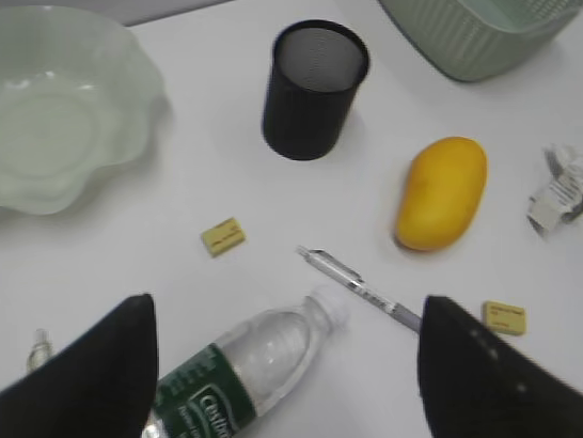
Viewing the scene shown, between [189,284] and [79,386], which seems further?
[189,284]

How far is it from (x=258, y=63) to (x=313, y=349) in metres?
0.298

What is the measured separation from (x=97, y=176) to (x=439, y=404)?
0.403 meters

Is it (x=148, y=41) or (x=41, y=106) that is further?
(x=148, y=41)

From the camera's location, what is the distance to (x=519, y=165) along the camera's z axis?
519mm

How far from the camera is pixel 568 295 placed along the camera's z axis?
1.528 ft

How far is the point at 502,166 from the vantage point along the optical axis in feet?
1.692

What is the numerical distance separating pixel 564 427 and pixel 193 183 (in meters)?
0.414

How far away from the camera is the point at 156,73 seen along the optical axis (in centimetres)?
44.6

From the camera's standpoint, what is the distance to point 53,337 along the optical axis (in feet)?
1.288

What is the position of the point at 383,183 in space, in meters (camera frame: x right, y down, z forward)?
(0.086, -0.033, 0.489)

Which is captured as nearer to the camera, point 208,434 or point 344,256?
point 208,434

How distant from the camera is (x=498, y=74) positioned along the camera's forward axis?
1.863 ft

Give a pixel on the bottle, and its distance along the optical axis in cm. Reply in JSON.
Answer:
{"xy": [245, 382], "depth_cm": 34.7}

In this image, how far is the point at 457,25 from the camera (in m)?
0.494

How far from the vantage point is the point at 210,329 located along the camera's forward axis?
411mm

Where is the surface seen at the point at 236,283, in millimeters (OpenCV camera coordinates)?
(-45, 52, 429)

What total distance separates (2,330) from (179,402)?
15.8 cm
